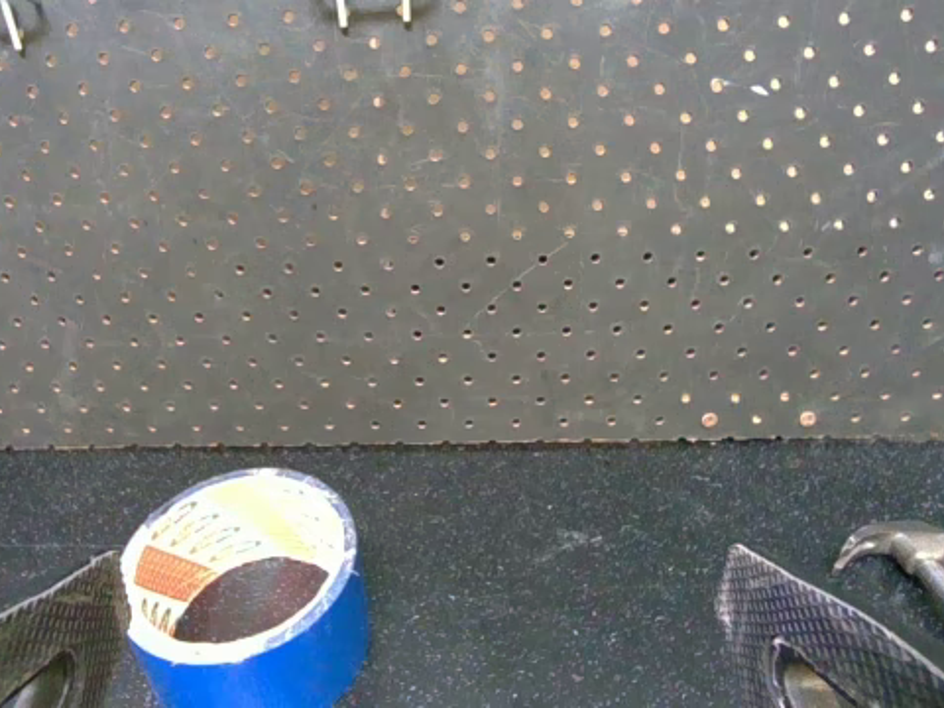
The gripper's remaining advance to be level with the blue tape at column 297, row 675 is 0.066 m.
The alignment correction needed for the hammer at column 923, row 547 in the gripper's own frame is 0.204 m right and 0.120 m down.
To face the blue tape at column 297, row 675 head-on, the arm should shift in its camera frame down.
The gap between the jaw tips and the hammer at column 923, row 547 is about 0.269 m.
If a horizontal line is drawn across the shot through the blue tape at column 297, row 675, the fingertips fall above it.
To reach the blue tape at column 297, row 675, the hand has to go left.
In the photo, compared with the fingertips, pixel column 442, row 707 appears lower.
